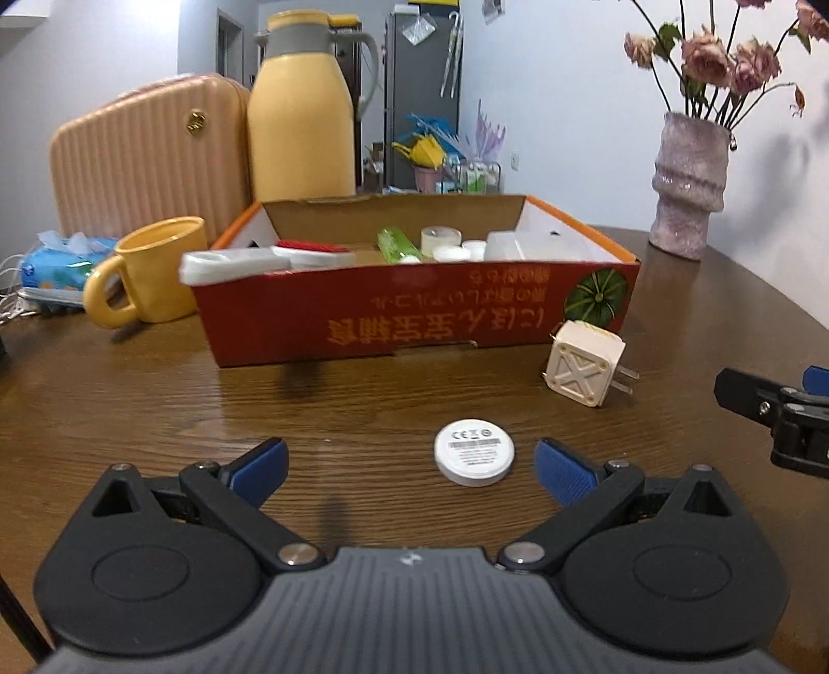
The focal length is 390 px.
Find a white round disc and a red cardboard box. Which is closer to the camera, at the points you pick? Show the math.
White round disc: pixel (474, 459), depth ≈ 18.4 cm
Red cardboard box: pixel (415, 317), depth ≈ 25.6 cm
Compare the depths: 18.4 < 25.6
Closer: white round disc
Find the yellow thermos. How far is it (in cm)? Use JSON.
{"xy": [303, 109], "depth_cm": 37.8}
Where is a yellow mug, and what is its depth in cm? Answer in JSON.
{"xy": [151, 278], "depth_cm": 28.3}
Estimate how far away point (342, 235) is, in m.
0.44
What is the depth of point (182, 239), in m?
0.29
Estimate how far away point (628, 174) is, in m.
0.93
